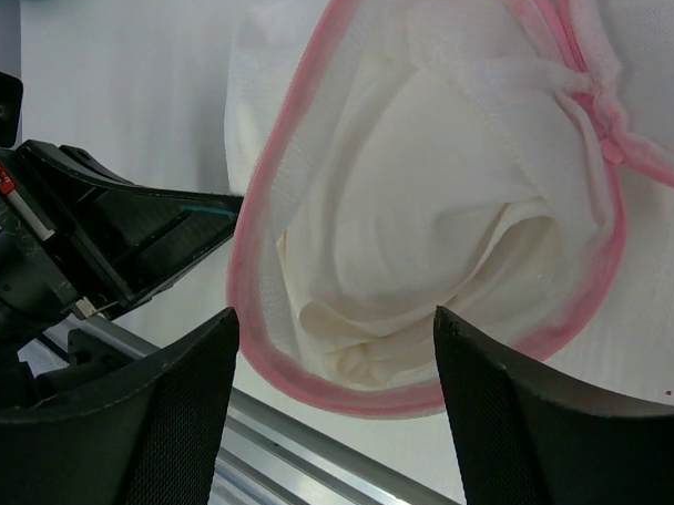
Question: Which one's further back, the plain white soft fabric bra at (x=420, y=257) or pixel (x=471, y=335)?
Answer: The plain white soft fabric bra at (x=420, y=257)

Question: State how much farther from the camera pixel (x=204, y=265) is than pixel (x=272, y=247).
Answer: 6.3 inches

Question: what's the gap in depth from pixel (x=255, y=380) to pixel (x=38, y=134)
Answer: 8.1 inches

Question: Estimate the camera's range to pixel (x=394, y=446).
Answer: 9.7 inches

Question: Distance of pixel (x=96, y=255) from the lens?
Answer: 8.6 inches

